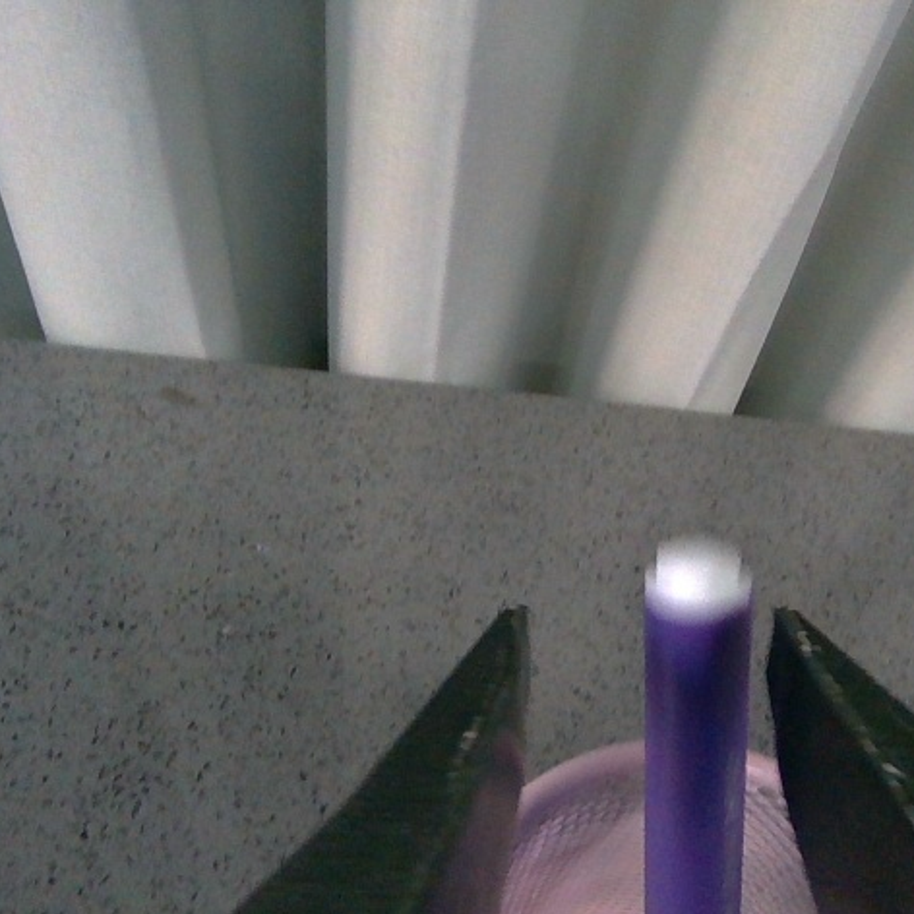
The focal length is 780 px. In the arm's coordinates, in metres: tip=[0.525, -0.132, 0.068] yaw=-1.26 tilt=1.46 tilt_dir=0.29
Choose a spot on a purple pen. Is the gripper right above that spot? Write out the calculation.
Purple pen: at (698, 882)
Where the gripper would land: (638, 638)
Gap right in the image ~ 0.013 m
Gap up in the image ~ -0.020 m
Image right, in the arm's axes = (cos(yaw), sin(yaw)) = (cos(-1.26), sin(-1.26)) = (0.306, -0.952)
Image up, in the arm's axes = (-sin(yaw), cos(yaw)) = (0.952, 0.306)
Move = gap right * image right + gap up * image up = 0.013 * (0.306, -0.952) + (-0.020) * (0.952, 0.306) = (-0.015, -0.018) m
New position = tip + move = (0.525, -0.132) + (-0.015, -0.018) = (0.510, -0.150) m
Length of the move = sqrt((-0.015)**2 + (-0.018)**2) = 0.023 m
Lined up (within 0.02 m)? 0.023 >= 0.02, so no
